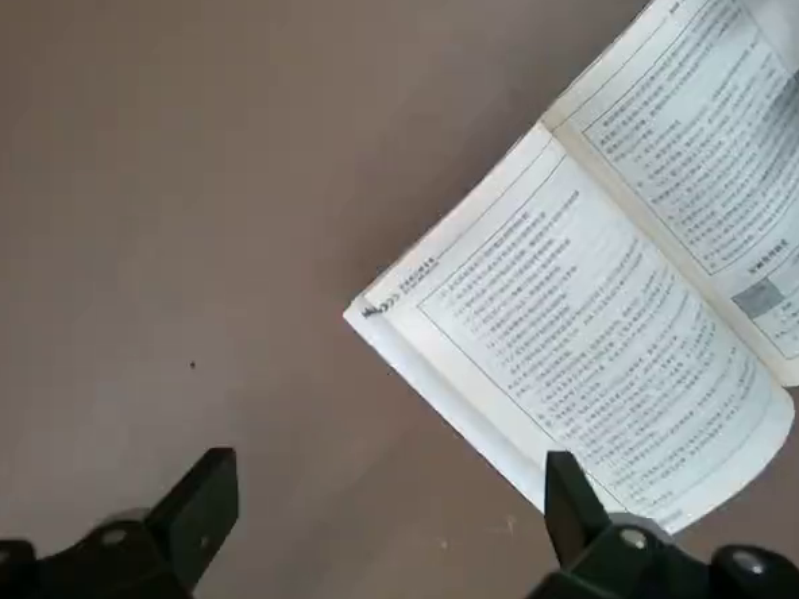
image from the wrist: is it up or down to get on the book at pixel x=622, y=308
up
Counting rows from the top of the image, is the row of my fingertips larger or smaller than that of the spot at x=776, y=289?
larger
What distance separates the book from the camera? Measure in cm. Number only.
29.1
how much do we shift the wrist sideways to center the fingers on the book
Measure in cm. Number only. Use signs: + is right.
11.8
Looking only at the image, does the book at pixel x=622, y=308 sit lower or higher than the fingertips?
higher
